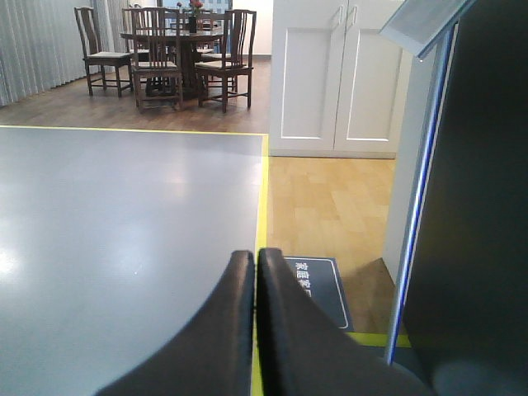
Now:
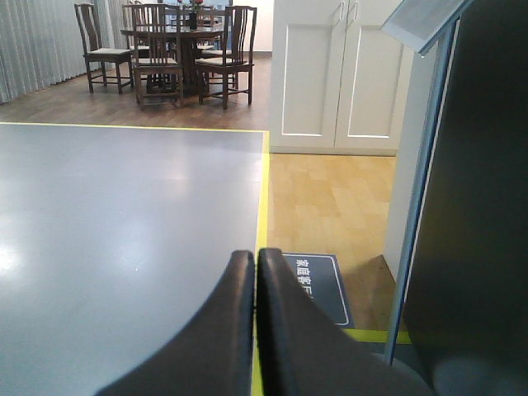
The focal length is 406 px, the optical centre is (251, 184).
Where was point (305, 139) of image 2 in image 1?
[305, 142]
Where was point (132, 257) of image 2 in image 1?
[131, 261]
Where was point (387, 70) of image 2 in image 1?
[386, 73]
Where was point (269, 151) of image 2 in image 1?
[268, 154]
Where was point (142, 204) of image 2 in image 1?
[141, 207]
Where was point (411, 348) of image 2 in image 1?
[411, 352]
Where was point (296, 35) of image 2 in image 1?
[295, 38]
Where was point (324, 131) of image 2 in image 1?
[323, 134]
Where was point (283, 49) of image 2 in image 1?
[282, 53]
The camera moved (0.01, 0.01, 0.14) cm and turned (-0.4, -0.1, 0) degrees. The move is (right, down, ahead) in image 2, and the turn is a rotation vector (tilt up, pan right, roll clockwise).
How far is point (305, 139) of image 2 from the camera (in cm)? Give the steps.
In image 1: (305, 142)
Lens distortion: small
With the camera's turn undone = (305, 142) rotated by (0.4, 0.1, 0) degrees = (306, 139)
Disparity in x = 306 - 305 = 1 px, too small to triangulate
Depth: about 298.0 cm
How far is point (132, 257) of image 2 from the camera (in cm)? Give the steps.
In image 1: (131, 261)
Lens distortion: small
With the camera's turn undone = (131, 261) rotated by (0.4, 0.1, 0) degrees = (132, 258)
Disparity in y = 258 - 257 = 1 px, too small to triangulate
Depth: about 173.9 cm
